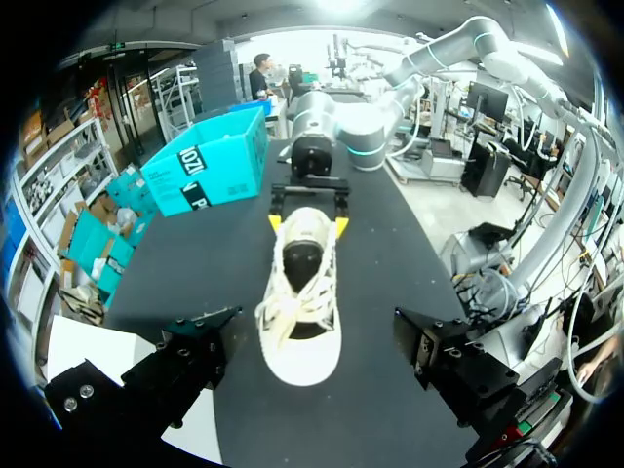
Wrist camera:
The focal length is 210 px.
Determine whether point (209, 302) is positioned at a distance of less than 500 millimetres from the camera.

yes

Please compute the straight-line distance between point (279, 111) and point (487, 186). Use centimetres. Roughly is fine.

about 213 centimetres

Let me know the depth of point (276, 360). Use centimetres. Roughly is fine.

about 18 centimetres

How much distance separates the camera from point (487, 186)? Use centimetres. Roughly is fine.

about 158 centimetres

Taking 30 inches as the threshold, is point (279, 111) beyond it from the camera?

yes

